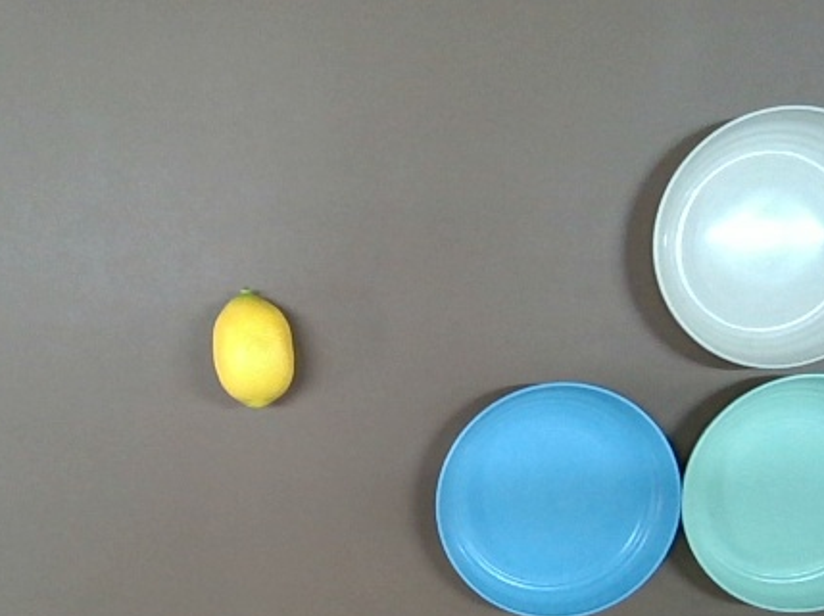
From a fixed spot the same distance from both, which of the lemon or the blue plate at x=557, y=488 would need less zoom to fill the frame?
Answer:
the blue plate
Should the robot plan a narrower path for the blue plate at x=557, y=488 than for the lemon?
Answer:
no
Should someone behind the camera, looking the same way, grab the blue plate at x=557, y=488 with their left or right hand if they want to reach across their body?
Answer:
left
